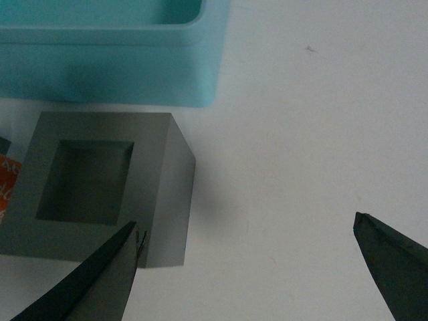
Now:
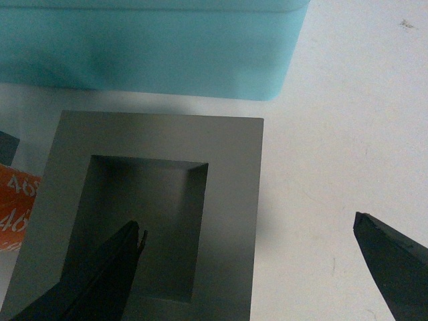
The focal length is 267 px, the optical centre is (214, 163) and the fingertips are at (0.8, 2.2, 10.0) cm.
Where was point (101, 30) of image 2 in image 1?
[72, 59]
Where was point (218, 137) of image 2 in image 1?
[141, 125]
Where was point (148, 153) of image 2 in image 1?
[97, 137]
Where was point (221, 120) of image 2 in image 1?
[145, 115]
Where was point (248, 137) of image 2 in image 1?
[160, 125]
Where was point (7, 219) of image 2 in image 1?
[0, 189]
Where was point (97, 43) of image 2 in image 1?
[70, 68]
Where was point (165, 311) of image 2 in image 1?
[97, 234]
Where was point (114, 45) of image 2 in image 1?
[82, 70]
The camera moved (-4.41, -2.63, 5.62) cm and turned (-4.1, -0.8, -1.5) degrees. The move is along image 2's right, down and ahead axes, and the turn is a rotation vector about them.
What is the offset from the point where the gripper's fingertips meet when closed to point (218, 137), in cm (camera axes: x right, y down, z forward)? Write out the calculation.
Same point in image 1: (141, 125)
Lens distortion: small
Corrected for the turn = (141, 125) rotated by (4.1, 0.8, 1.5) degrees = (145, 104)
Parallax in x = 145 − 218 = -73 px
Pixels from centre = 145 − 214 = -69 px
Depth = (focal length × move right − pixels from centre × move ahead) ÷ parallax = (267 × (-4.41) − (-69) × 5.62) ÷ (-73) = (-1177.47 − (-387.78)) ÷ (-73) = -789.69 ÷ (-73) = 10.8 cm
Right of the camera = (x − centre x) × depth ÷ focal length = (218 − 214) × 10.8 ÷ 267 = 0.2 cm
Down from the camera = (y − centre y) × depth ÷ focal length = (137 − 163) × 10.8 ÷ 267 = -1.1 cm
From the fingertips = (right, down, depth) − fingertips = (0.2, -1.1, 10.8) − (0.8, 2.2, 10.0) = (-0.6, -3.3, 0.8) cm
Is that point where the fingertips would close? no
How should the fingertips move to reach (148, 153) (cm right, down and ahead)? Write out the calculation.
Same point in image 1: (97, 137)
Lens distortion: small
Corrected for the turn = (97, 137) rotated by (4.1, 0.8, 1.5) degrees = (101, 115)
Parallax in x = 101 − 148 = -47 px
Pixels from centre = 101 − 214 = -113 px
Depth = (focal length × move right − pixels from centre × move ahead) ÷ parallax = (267 × (-4.41) − (-113) × 5.62) ÷ (-47) = (-1177.47 − (-635.06)) ÷ (-47) = -542.41 ÷ (-47) = 11.5 cm
Right of the camera = (x − centre x) × depth ÷ focal length = (148 − 214) × 11.5 ÷ 267 = -2.8 cm
Down from the camera = (y − centre y) × depth ÷ focal length = (153 − 163) × 11.5 ÷ 267 = -0.4 cm
From the fingertips = (right, down, depth) − fingertips = (-2.8, -0.4, 11.5) − (0.8, 2.2, 10.0) = (-3.6, -2.6, 1.5) cm
Is that point where the fingertips would close? no
